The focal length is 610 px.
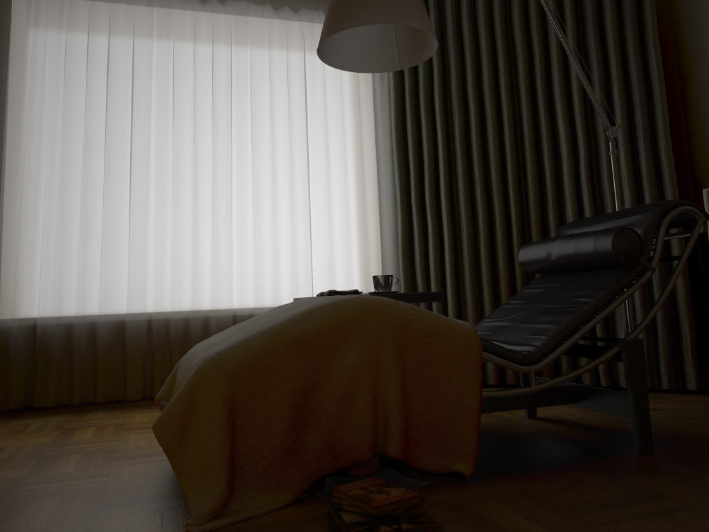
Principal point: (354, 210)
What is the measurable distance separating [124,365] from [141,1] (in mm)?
2007

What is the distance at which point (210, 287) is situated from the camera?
3.36 metres

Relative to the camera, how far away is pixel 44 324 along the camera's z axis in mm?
3077

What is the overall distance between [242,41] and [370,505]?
114 inches

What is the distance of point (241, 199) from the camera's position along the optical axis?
3.47 m

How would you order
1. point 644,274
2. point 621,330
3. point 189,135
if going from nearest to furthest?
point 644,274 < point 621,330 < point 189,135

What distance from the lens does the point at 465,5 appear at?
3577 mm

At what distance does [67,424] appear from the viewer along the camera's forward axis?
2747mm

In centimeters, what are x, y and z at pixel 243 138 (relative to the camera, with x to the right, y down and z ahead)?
(-64, -42, 353)

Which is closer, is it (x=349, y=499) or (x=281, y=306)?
(x=349, y=499)

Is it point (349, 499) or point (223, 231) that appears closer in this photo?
point (349, 499)

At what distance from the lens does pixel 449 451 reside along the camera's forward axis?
1654mm

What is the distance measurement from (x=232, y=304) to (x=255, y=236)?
40 centimetres

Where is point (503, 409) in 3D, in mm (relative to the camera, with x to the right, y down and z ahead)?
(509, 679, 2088)

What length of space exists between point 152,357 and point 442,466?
205 centimetres

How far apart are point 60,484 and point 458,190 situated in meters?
2.41

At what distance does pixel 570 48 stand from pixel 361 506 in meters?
2.14

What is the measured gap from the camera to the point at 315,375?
1.60 meters

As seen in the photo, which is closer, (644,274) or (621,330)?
(644,274)

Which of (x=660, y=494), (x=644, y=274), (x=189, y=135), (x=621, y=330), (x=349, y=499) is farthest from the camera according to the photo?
(x=189, y=135)

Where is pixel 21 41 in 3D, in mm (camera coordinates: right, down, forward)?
(-1770, -900, 3246)

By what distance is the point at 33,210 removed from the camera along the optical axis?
3.15 meters

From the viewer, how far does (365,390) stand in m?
1.61
